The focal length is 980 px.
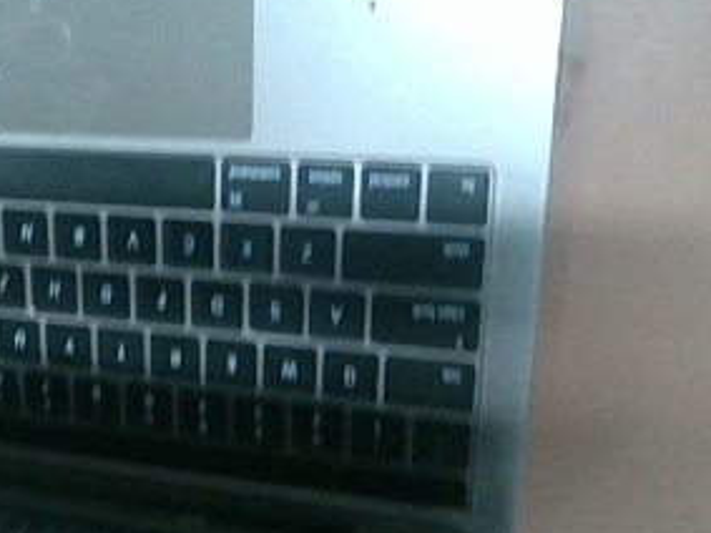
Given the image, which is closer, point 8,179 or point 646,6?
point 646,6

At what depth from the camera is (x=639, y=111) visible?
0.27m

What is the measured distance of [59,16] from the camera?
28.3 centimetres

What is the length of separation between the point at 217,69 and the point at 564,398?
13.8 cm

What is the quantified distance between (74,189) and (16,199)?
0.83 inches

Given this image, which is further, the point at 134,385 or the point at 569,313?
the point at 134,385

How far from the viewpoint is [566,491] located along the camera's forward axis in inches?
11.61

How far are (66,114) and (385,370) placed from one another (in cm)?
12.3

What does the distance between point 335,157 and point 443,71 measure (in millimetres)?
37

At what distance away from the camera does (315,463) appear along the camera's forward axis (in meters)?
0.30

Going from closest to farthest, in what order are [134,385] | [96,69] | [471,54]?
[471,54]
[96,69]
[134,385]

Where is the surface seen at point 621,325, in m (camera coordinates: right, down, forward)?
(0.073, 0.017, 0.282)

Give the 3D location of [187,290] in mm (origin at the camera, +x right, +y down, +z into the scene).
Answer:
(-52, 7, 295)

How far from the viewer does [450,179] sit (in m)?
0.27

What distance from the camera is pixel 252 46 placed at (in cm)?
27.4

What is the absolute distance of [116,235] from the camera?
29.6 centimetres

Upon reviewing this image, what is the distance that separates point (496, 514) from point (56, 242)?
158 mm

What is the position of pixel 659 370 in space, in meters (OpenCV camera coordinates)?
(0.084, 0.030, 0.283)

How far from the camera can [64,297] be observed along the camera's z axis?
1.000ft

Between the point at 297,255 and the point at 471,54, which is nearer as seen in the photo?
the point at 471,54

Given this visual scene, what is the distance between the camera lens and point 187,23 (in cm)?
27.6

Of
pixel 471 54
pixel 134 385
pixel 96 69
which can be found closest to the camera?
pixel 471 54

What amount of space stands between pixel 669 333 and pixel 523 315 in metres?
0.04
